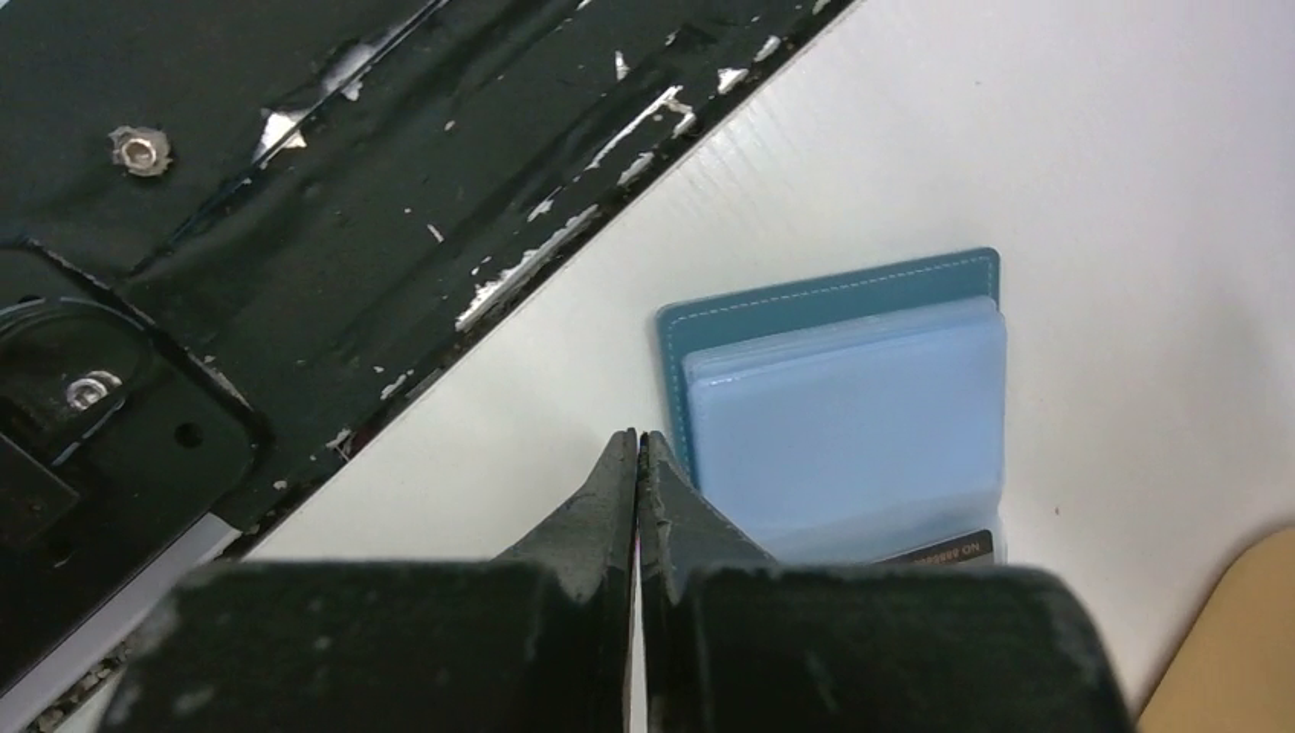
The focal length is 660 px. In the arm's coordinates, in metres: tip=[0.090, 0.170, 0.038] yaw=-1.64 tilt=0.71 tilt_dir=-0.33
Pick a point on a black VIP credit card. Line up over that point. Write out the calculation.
Black VIP credit card: at (978, 548)
Spot straight below the gripper: (611, 404)
Gap right in the picture ≈ 0.114 m
Gap up in the picture ≈ -0.049 m
Picture right, in the arm's axes = (cos(yaw), sin(yaw)) = (cos(-1.64), sin(-1.64)) = (-0.069, -0.998)
Picture up, in the arm's axes = (-sin(yaw), cos(yaw)) = (0.998, -0.069)
Move = gap right × picture right + gap up × picture up = 0.114 × (-0.069, -0.998) + (-0.049) × (0.998, -0.069) = (-0.057, -0.110) m
Target = tip + move = (0.090, 0.170) + (-0.057, -0.110) = (0.033, 0.060) m
Length of the move = √((-0.057)² + (-0.110)²) = 0.124 m
Lined up already (within 0.02 m)? 0.124 ≥ 0.02, so no
